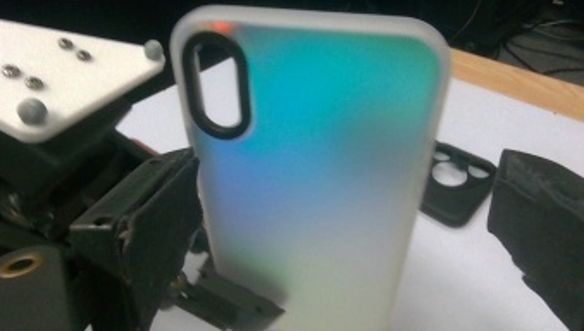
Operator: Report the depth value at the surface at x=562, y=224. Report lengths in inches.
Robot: 2.6 inches
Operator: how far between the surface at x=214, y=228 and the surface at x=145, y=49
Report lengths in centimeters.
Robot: 7.7 centimeters
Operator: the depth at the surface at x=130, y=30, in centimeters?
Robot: 100.2 centimeters
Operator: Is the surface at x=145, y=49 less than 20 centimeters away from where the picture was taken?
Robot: Yes
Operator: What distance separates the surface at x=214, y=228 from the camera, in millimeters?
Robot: 164 millimeters
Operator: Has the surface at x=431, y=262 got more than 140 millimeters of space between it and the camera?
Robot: Yes
